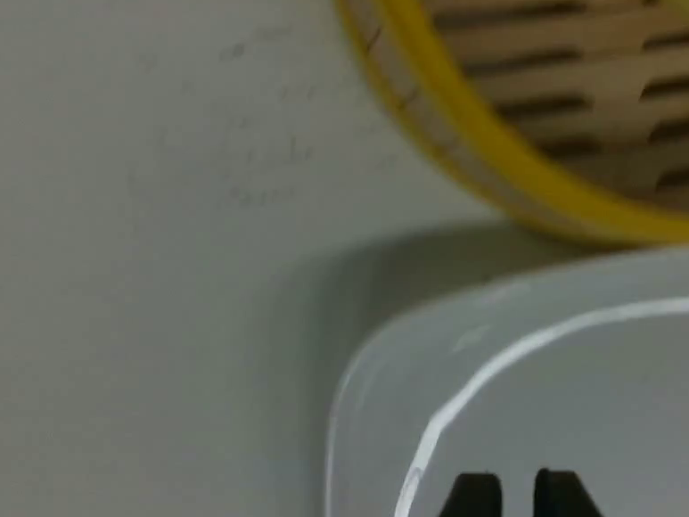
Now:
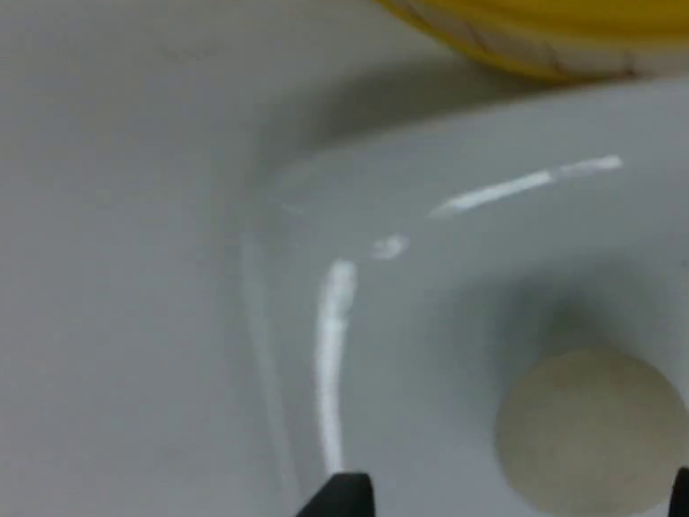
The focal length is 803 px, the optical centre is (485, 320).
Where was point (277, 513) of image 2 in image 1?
out of view
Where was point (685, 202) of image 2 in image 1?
[648, 320]
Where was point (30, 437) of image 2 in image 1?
out of view
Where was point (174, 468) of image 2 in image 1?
out of view
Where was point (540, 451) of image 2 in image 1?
out of view
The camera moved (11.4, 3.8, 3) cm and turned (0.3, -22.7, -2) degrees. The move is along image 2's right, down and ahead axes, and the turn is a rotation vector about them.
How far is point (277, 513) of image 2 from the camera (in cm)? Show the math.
Match in image 1: out of view, so can't triangulate
Estimated depth: about 25.6 cm
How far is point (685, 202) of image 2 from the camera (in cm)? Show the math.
Match in image 1: (648, 320)
Lens distortion: small
Without the rotation = (648, 320) rotated by (-0.3, 22.7, 2) degrees = (1030, 338)
Disparity in x = 1030 - 685 = 345 px
Pixels from centre = 1030 - 485 = 545 px
Depth = (focal length * move right - pixels from centre * move ahead) / disparity = (803 * 11.4 - 545 * 3) / 345 = (9154.2 - 1635) / 345 = 7519.2 / 345 = 21.8 cm
